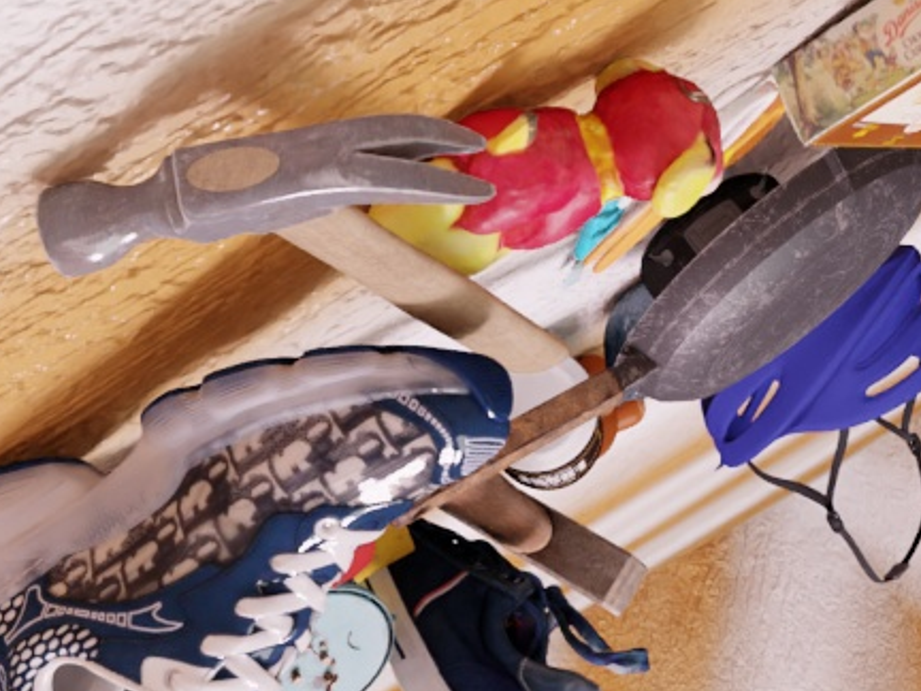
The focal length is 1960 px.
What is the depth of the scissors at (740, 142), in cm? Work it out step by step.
Opposite edges: (770, 83), (597, 274)
Real size across the line of sight ~ 11.8 cm
Size in the image = sqrt((770 - 597)**2 + (274 - 83)**2) = 258 px
Distance from the camera = focal length * real size / size in the image = 1960 * 11.8 / 258 = 89.6 cm
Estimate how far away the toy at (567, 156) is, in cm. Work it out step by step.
Opposite edges: (377, 223), (715, 109)
Real size across the line of sight ~ 13.3 cm
Size in the image = sqrt((715 - 377)**2 + (223 - 109)**2) = 357 px
Distance from the camera = focal length * real size / size in the image = 1960 * 13.3 / 357 = 73.0 cm
